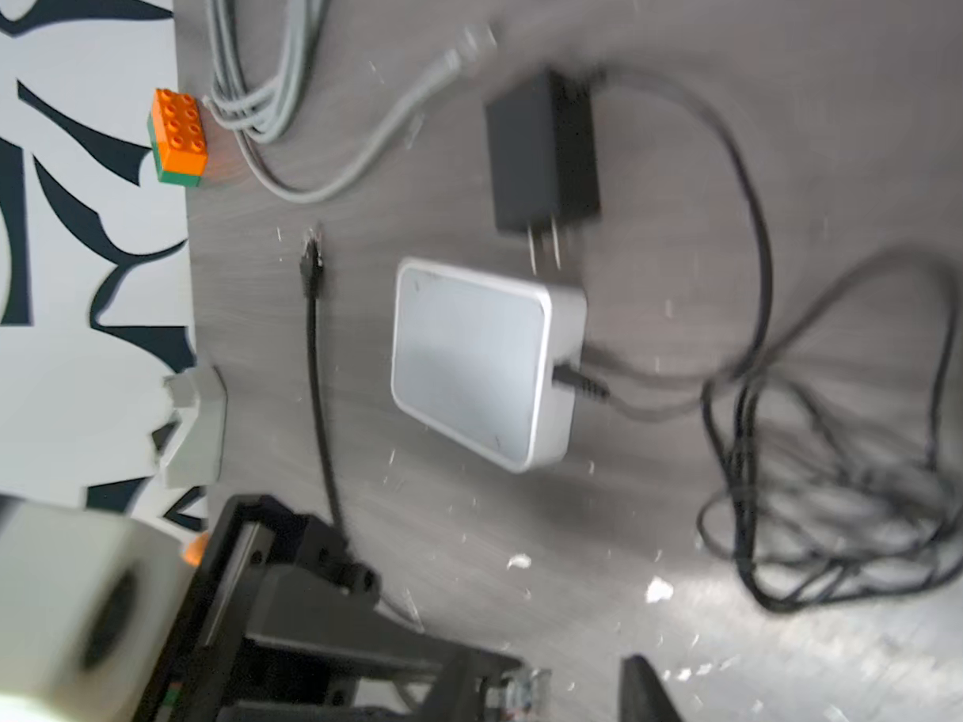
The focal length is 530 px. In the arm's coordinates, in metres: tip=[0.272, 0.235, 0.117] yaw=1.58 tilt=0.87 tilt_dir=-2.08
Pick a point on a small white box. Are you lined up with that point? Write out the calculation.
Small white box: at (484, 330)
Spot straight below the gripper: (780, 529)
Error right in the image ~ -0.112 m
Error up in the image ~ 0.058 m
Image right, in the arm's axes = (cos(yaw), sin(yaw)) = (cos(1.58), sin(1.58)) = (-0.009, 1.000)
Image up, in the arm's axes = (-sin(yaw), cos(yaw)) = (-1.000, -0.009)
Move = error right * image right + error up * image up = -0.112 * (-0.009, 1.000) + 0.058 * (-1.000, -0.009) = (-0.057, -0.113) m
New position = tip + move = (0.272, 0.235) + (-0.057, -0.113) = (0.215, 0.122) m
Distance to move = sqrt((-0.057)**2 + (-0.113)**2) = 0.127 m
Lined up (within 0.02 m)? 0.127 >= 0.02, so no
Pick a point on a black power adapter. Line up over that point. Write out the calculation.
Black power adapter: at (542, 156)
Spot straight below the gripper: (780, 529)
Error right in the image ~ -0.075 m
Error up in the image ~ 0.116 m
Image right, in the arm's axes = (cos(yaw), sin(yaw)) = (cos(1.58), sin(1.58)) = (-0.009, 1.000)
Image up, in the arm's axes = (-sin(yaw), cos(yaw)) = (-1.000, -0.009)
Move = error right * image right + error up * image up = -0.075 * (-0.009, 1.000) + 0.116 * (-1.000, -0.009) = (-0.115, -0.076) m
New position = tip + move = (0.272, 0.235) + (-0.115, -0.076) = (0.157, 0.159) m
Distance to move = sqrt((-0.115)**2 + (-0.076)**2) = 0.138 m
Lined up already (within 0.02 m)? 0.138 >= 0.02, so no
